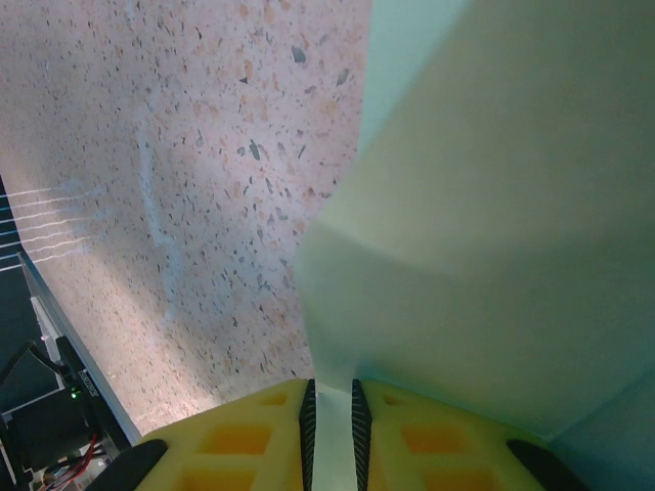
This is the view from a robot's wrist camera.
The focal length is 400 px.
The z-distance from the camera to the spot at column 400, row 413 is 71mm.
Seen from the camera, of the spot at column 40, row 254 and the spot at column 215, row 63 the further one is the spot at column 40, row 254.
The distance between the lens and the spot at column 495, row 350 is 66mm.
